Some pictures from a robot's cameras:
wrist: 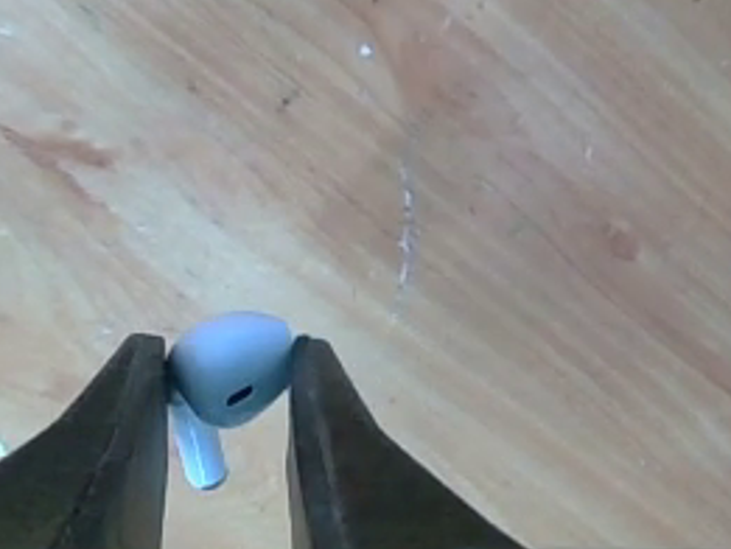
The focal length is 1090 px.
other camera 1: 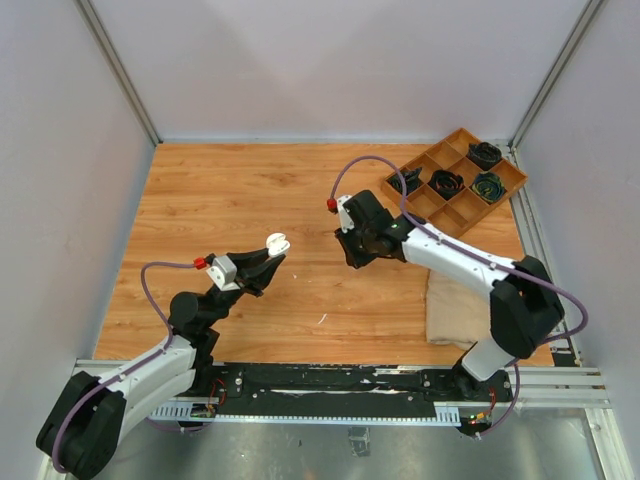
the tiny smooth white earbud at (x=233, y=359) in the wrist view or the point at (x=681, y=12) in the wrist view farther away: point at (x=681, y=12) in the wrist view
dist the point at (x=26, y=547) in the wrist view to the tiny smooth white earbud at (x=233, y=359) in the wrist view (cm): 6.1
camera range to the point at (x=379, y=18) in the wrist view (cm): 20.2
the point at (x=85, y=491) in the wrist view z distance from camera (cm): 9.1
